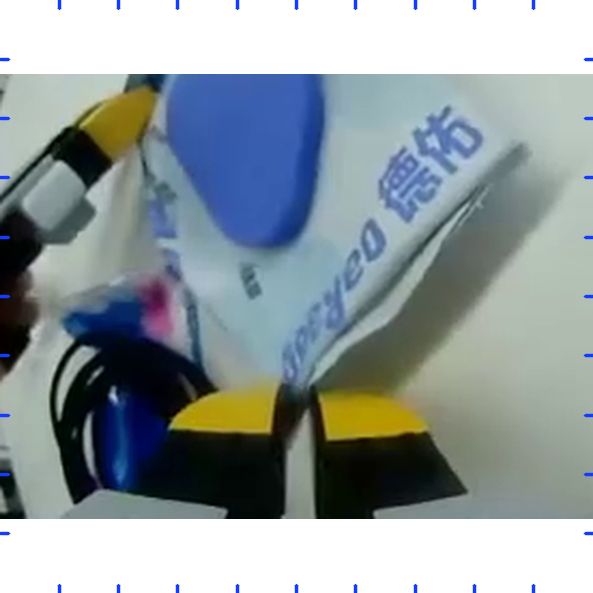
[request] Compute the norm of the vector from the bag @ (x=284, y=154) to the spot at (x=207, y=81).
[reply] 6.3 centimeters
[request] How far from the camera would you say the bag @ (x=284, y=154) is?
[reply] 13.4 centimeters
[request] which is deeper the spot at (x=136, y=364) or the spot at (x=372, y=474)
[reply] the spot at (x=136, y=364)
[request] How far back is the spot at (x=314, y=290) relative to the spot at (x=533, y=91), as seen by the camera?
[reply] 4.2 centimeters
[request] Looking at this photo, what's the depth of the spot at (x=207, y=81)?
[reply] 16.6 centimeters
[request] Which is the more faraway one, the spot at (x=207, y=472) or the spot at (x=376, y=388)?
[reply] the spot at (x=376, y=388)
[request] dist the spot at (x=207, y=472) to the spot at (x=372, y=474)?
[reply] 3.0 centimeters
